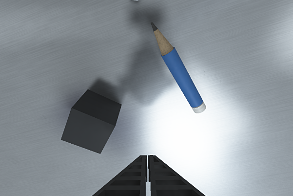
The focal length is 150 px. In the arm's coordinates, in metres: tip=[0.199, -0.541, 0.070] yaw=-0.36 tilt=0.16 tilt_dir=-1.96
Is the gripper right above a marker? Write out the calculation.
Marker: at (179, 72)
Going straight down, the gripper lands at: (147, 124)
Gap right in the picture ≈ 0.028 m
Gap up in the picture ≈ 0.063 m
Picture right, in the arm's axes = (cos(yaw), sin(yaw)) = (cos(-0.36), sin(-0.36)) = (0.936, -0.352)
Picture up, in the arm's axes = (-sin(yaw), cos(yaw)) = (0.352, 0.936)
Move = gap right · picture right + gap up · picture up = 0.028 · (0.936, -0.352) + 0.063 · (0.352, 0.936) = (0.048, 0.049) m
Goal = tip + move = (0.199, -0.541) + (0.048, 0.049) = (0.247, -0.492) m
Distance to move = √(0.048² + 0.049²) = 0.069 m
Lined up (within 0.02 m)? 0.069 ≥ 0.02, so no
